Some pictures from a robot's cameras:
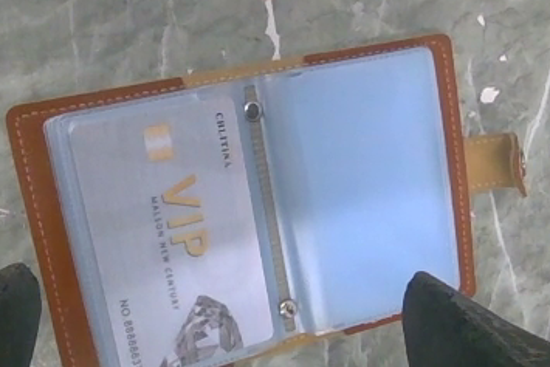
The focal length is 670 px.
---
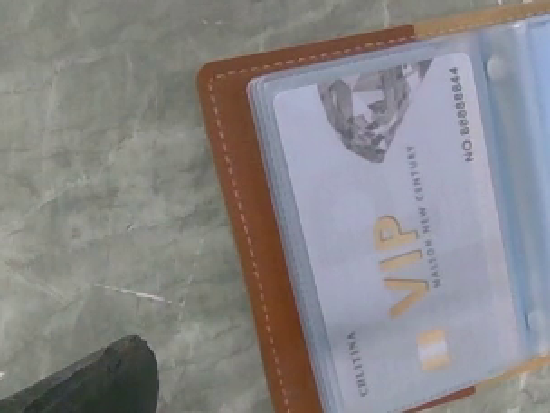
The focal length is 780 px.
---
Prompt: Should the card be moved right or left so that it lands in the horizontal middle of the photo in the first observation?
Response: right

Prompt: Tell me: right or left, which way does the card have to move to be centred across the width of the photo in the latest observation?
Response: left

